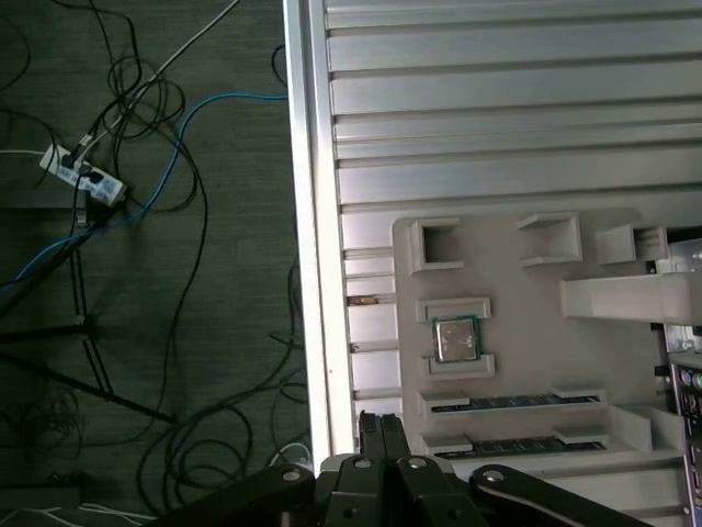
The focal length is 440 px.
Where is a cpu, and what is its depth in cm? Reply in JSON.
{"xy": [455, 338], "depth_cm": 35.2}
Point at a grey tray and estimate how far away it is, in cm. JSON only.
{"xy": [527, 318], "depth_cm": 36.7}
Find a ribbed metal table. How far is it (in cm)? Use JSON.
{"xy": [494, 110], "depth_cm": 38.4}
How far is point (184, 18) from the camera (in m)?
1.248
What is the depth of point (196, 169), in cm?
123.7
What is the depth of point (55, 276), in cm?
119.2
